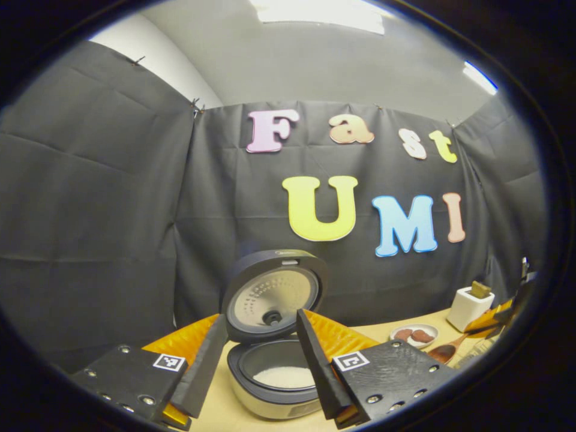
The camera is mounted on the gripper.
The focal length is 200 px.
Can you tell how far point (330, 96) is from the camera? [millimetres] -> 2068 mm
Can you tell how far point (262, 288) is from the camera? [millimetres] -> 344 mm
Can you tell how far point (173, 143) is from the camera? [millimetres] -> 821 mm
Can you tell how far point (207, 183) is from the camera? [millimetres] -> 864 mm
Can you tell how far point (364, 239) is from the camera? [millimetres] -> 819 mm
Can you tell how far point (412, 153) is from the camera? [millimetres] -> 894 mm
